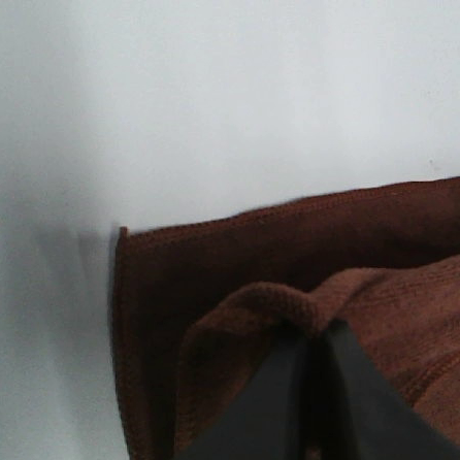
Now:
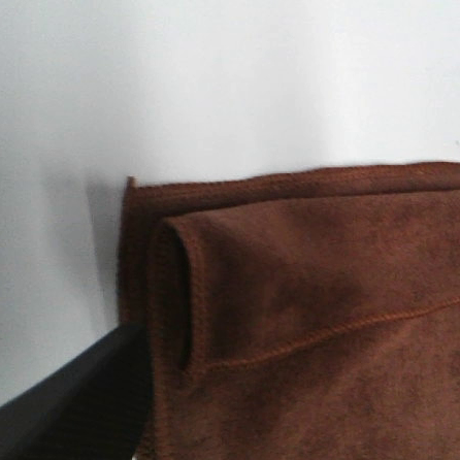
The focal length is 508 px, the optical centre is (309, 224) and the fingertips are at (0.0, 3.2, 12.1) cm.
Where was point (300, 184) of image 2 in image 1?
[284, 216]
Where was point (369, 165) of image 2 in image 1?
[347, 191]
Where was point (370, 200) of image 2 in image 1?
[349, 225]
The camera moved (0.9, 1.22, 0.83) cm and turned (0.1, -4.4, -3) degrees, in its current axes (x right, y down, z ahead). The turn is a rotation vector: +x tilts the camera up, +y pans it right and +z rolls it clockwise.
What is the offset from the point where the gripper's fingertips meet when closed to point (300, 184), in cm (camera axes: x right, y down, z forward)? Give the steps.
Match in image 1: (284, 216)
Lens distortion: small
With the camera's turn undone = (284, 216) rotated by (-0.1, 4.4, 3) degrees = (323, 217)
Shift in y = 217 - 184 = 33 px
Pixels from centre = 217 - 224 = -7 px
Depth = (focal length * move down - pixels from centre * move ahead) / shift = (508 * 1.22 - (-7) * 0.83) / 33 = (619.76 - (-5.81)) / 33 = 625.57 / 33 = 19.0 cm
Right of the camera = (x - centre x) * depth / focal length = (300 - 309) * 19.0 / 508 = -0.3 cm
Down from the camera = (y - centre y) * depth / focal length = (184 - 224) * 19.0 / 508 = -1.5 cm
Offset = (right, down, depth) - fingertips = (-0.3, -1.5, 19.0) - (0.0, 3.2, 12.1) = (-0.3, -4.7, 6.9) cm
Between the fingers? no
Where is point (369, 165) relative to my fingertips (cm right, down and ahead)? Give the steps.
Match in image 1: (347, 191)
Lens distortion: small
With the camera's turn undone = (347, 191) rotated by (-0.1, 4.4, 3) degrees = (388, 195)
Shift in y = 195 - 165 = 30 px
Pixels from centre = 195 - 224 = -29 px
Depth = (focal length * move down - pixels from centre * move ahead) / shift = (508 * 1.22 - (-29) * 0.83) / 30 = (619.76 - (-24.07)) / 30 = 643.83 / 30 = 21.5 cm
Right of the camera = (x - centre x) * depth / focal length = (369 - 309) * 21.5 / 508 = 2.5 cm
Down from the camera = (y - centre y) * depth / focal length = (165 - 224) * 21.5 / 508 = -2.5 cm
Offset = (right, down, depth) - fingertips = (2.5, -2.5, 21.5) - (0.0, 3.2, 12.1) = (2.5, -5.7, 9.4) cm
Between the fingers? no
